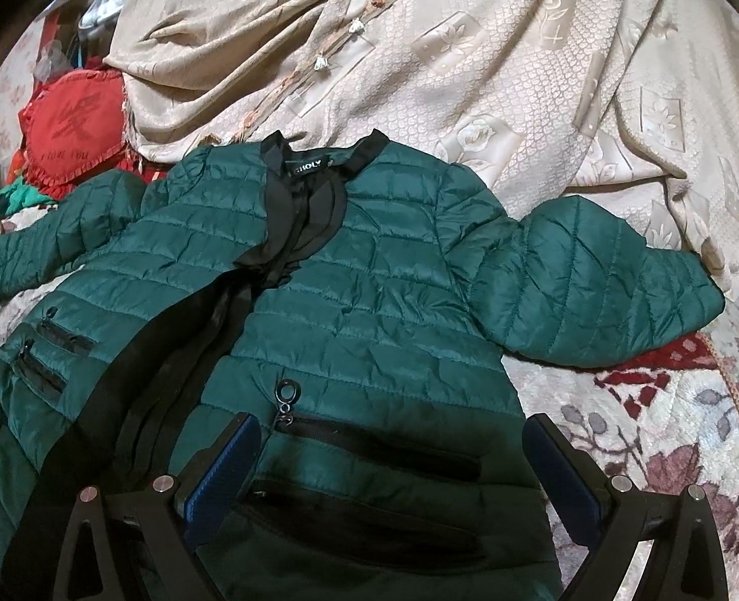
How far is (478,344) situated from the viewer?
0.243 meters

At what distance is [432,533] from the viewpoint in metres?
0.111

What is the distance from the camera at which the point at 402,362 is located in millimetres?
201

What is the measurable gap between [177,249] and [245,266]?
0.091 meters

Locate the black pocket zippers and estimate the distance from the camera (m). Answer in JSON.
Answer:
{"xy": [374, 448], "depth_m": 0.143}

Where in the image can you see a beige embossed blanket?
(485, 59)

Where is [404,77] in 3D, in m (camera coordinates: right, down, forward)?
(0.046, -0.329, 0.372)

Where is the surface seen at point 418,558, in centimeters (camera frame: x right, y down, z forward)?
(2.0, 11.1, 10.0)

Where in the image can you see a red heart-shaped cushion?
[75, 124]

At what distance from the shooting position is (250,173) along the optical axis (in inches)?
14.52

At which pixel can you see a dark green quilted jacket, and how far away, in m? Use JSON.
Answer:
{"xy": [363, 292], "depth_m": 0.277}

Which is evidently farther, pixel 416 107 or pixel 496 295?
pixel 416 107

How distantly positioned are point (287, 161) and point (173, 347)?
0.925 ft

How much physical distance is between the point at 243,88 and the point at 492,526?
61.8 cm

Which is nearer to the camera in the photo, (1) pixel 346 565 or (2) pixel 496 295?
(1) pixel 346 565

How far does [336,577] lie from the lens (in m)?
0.088

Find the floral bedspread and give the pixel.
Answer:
(662, 423)

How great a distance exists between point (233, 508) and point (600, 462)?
25.8 centimetres

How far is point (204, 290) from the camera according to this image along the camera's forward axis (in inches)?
8.69

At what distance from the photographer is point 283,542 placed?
0.322 feet

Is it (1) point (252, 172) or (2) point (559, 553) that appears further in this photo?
(1) point (252, 172)

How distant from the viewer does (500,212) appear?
343 mm
